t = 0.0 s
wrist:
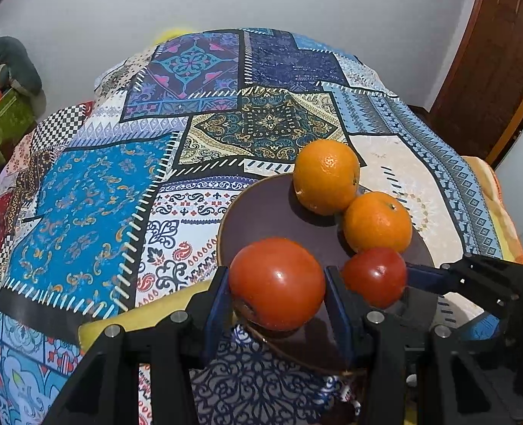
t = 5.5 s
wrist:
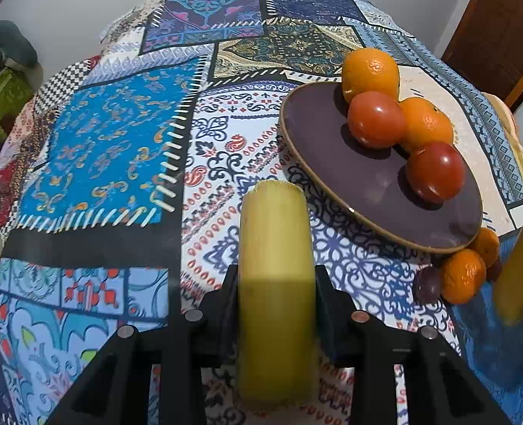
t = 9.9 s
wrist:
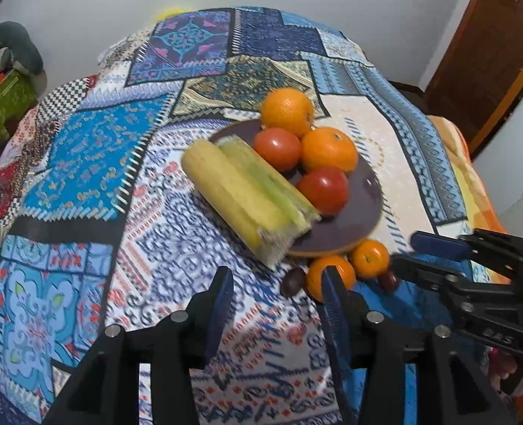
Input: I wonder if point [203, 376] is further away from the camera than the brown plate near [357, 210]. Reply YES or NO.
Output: NO.
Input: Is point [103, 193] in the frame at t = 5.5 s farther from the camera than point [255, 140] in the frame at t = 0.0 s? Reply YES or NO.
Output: NO.
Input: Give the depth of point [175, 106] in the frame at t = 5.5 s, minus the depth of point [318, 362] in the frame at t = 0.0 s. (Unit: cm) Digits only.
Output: 7.3
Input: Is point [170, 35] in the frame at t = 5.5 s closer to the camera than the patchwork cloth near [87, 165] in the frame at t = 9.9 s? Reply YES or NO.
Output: NO.
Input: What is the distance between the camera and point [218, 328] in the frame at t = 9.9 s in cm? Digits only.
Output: 8.4
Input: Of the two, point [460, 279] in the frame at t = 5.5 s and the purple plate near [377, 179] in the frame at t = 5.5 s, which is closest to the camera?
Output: point [460, 279] in the frame at t = 5.5 s
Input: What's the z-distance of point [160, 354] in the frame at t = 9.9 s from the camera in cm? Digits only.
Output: 5.7
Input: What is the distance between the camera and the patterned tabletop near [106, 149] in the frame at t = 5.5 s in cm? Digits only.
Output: 16.3
